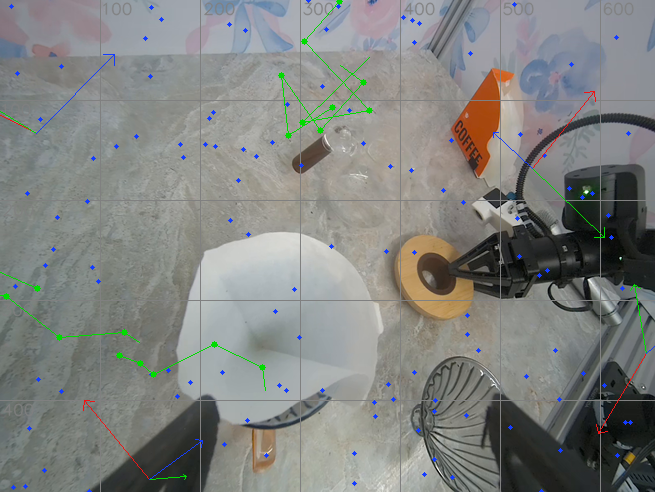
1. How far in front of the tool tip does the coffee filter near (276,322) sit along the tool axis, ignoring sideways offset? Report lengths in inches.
4
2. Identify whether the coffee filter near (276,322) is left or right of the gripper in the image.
left
